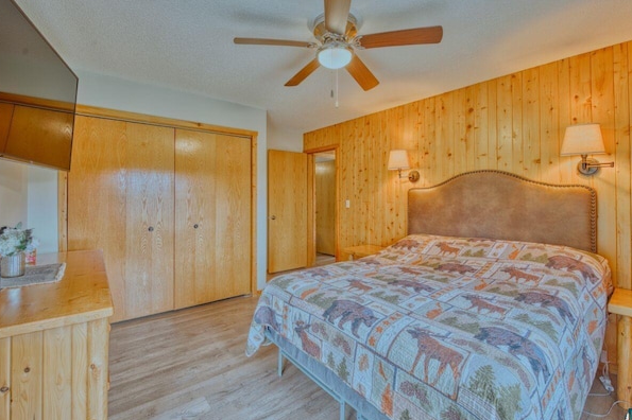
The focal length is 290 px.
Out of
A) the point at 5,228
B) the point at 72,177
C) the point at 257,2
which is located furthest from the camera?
the point at 72,177

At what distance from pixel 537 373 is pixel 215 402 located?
1.73 metres

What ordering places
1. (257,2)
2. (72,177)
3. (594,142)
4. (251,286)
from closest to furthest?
(257,2) < (594,142) < (72,177) < (251,286)

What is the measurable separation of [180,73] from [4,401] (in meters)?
2.65

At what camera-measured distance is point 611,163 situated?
228cm

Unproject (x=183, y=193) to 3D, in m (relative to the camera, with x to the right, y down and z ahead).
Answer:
(-1.50, -0.19, 3.21)

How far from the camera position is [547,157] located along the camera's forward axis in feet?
8.44

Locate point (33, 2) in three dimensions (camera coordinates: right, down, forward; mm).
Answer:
(-1740, -1277, 1713)

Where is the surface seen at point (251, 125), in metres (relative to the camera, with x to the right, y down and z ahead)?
(-0.84, -1.09, 3.69)

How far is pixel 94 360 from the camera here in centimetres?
105

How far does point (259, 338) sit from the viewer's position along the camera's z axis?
197cm

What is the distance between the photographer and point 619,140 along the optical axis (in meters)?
2.26

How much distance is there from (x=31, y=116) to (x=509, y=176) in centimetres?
347

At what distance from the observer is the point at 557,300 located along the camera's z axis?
1572 mm

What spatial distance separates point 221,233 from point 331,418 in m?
2.38

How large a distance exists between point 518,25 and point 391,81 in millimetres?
1100

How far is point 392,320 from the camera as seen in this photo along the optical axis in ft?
4.40

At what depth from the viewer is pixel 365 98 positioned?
133 inches

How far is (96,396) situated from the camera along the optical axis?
3.47ft

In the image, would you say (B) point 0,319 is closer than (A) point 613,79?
Yes

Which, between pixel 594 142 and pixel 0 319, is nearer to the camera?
pixel 0 319

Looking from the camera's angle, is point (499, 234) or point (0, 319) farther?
point (499, 234)

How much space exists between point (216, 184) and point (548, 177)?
3.33m
